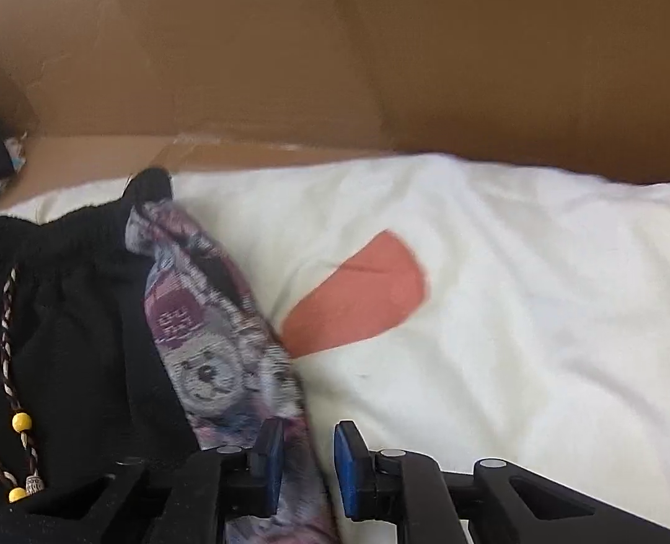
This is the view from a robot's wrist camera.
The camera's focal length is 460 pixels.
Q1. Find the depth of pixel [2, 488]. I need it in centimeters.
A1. 17.7 centimeters.

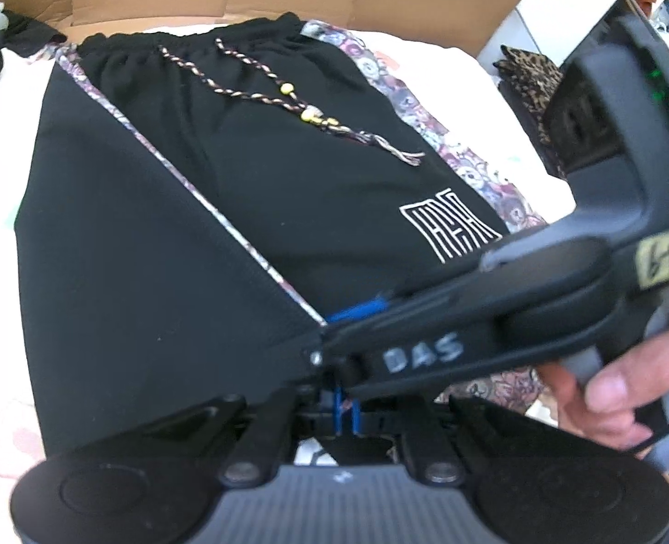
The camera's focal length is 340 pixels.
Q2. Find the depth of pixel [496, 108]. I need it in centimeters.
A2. 44.8 centimeters.

